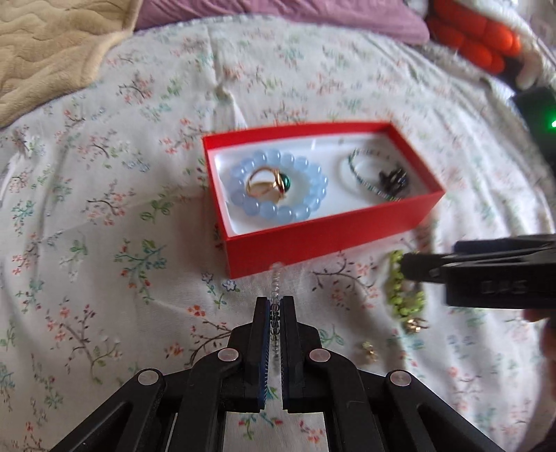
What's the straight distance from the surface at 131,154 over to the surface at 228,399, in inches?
Roughly 9.9 inches in a straight line.
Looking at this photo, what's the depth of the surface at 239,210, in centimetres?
Somewhere near 16.6 centimetres.
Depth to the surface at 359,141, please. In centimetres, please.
About 22.2 centimetres.
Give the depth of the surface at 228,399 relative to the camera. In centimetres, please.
Roughly 6.2 centimetres from the viewpoint.
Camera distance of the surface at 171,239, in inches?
Estimated at 7.4 inches.
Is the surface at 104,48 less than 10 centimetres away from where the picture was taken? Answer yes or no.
no
